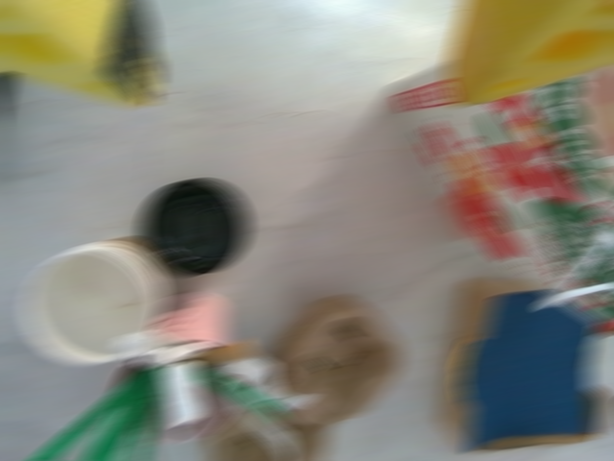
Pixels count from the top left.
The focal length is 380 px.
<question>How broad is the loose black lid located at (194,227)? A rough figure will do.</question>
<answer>9 centimetres</answer>
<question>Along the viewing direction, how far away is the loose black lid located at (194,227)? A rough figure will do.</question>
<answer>37 centimetres</answer>
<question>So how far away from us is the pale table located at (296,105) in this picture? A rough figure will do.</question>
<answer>40 centimetres</answer>
